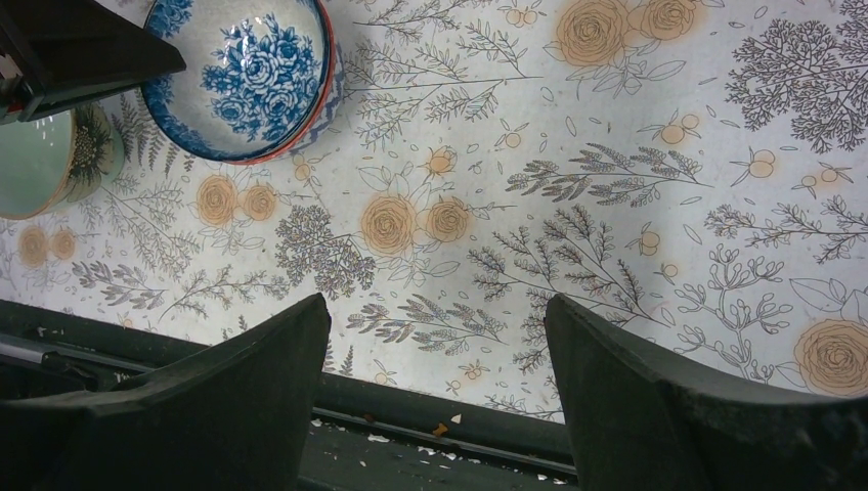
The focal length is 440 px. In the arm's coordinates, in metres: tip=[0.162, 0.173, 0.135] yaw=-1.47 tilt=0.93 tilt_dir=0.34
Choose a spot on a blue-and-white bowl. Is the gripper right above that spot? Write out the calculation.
Blue-and-white bowl: pixel (233, 107)
Spot straight below the gripper: (505, 283)
Offset right in the picture ~ -0.164 m
Offset up in the picture ~ 0.114 m
Picture right, in the arm's axes = (cos(yaw), sin(yaw)) = (cos(-1.47), sin(-1.47)) = (0.101, -0.995)
Picture up, in the arm's axes = (-sin(yaw), cos(yaw)) = (0.995, 0.101)
Move = offset right * picture right + offset up * picture up = -0.164 * (0.101, -0.995) + 0.114 * (0.995, 0.101) = (0.097, 0.175) m
New position = tip + move = (0.162, 0.173) + (0.097, 0.175) = (0.259, 0.348) m
Length of the move = sqrt(0.097**2 + 0.175**2) = 0.200 m
Lined up (within 0.02 m)? 0.200 >= 0.02, so no
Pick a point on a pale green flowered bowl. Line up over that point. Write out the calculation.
Pale green flowered bowl: pixel (46, 176)
Spot straight below the gripper: (505, 283)
Offset right in the picture ~ -0.352 m
Offset up in the picture ~ 0.084 m
Picture right, in the arm's axes = (cos(yaw), sin(yaw)) = (cos(-1.47), sin(-1.47)) = (0.101, -0.995)
Picture up, in the arm's axes = (-sin(yaw), cos(yaw)) = (0.995, 0.101)
Move = offset right * picture right + offset up * picture up = -0.352 * (0.101, -0.995) + 0.084 * (0.995, 0.101) = (0.048, 0.359) m
New position = tip + move = (0.162, 0.173) + (0.048, 0.359) = (0.210, 0.532) m
Length of the move = sqrt(0.048**2 + 0.359**2) = 0.362 m
Lined up before the move (within 0.02 m)? 0.362 >= 0.02, so no
